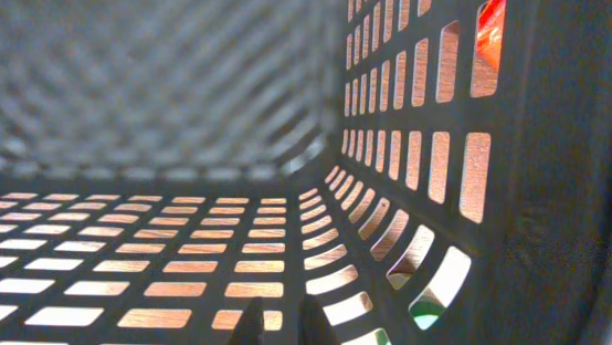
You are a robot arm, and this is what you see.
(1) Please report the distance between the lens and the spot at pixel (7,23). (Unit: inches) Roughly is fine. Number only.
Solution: 11
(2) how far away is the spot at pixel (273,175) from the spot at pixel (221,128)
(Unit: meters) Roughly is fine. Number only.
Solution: 0.06
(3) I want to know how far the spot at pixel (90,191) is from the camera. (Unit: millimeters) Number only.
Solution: 307
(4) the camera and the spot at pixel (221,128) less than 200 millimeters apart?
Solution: no
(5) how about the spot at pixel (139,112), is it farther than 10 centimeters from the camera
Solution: yes
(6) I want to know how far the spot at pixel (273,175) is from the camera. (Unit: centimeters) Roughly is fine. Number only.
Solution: 31
